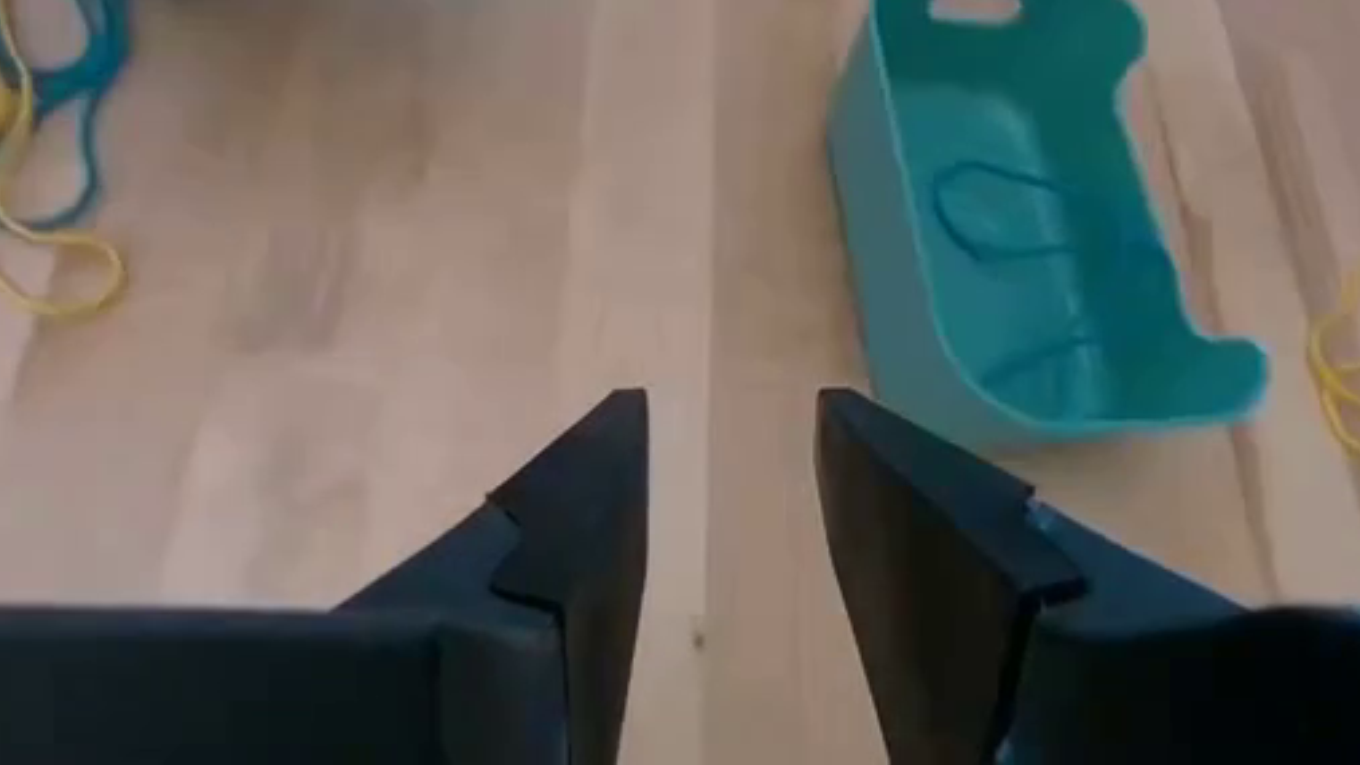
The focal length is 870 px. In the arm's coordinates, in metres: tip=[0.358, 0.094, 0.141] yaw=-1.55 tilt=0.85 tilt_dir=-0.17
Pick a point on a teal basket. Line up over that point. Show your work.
Teal basket: pixel (1034, 344)
Where the gripper would land: (592, 605)
Gap right in the picture ≈ 0.147 m
Gap up in the picture ≈ 0.087 m
Picture right, in the arm's axes = (cos(yaw), sin(yaw)) = (cos(-1.55), sin(-1.55)) = (0.021, -1.000)
Picture up, in the arm's axes = (-sin(yaw), cos(yaw)) = (1.000, 0.021)
Move = gap right · picture right + gap up · picture up = 0.147 · (0.021, -1.000) + 0.087 · (1.000, 0.021) = (0.090, -0.145) m
Goal = tip + move = (0.358, 0.094) + (0.090, -0.145) = (0.448, -0.051) m
Distance to move = √(0.090² + (-0.145)²) = 0.171 m
Lined up to begin with (within 0.02 m)? 0.171 ≥ 0.02, so no
